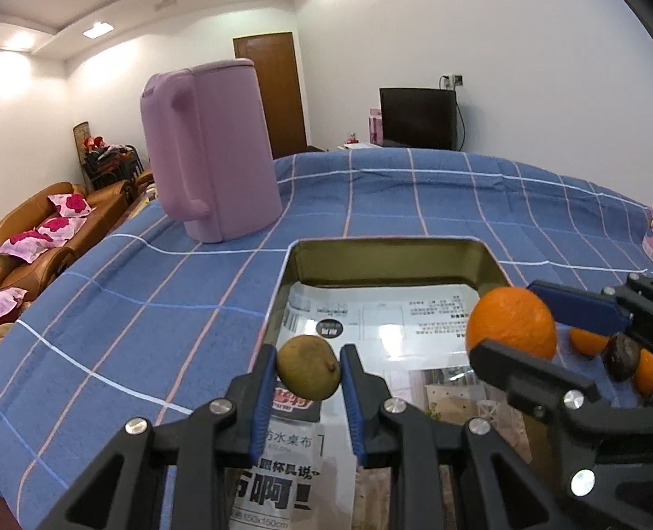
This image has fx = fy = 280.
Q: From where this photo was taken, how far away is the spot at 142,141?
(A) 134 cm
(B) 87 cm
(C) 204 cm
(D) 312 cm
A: (D) 312 cm
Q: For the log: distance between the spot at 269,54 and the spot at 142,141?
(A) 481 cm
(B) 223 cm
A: (B) 223 cm
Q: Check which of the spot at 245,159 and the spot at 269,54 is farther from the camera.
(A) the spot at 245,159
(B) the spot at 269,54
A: (B) the spot at 269,54
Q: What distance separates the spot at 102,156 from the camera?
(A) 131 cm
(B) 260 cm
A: (B) 260 cm
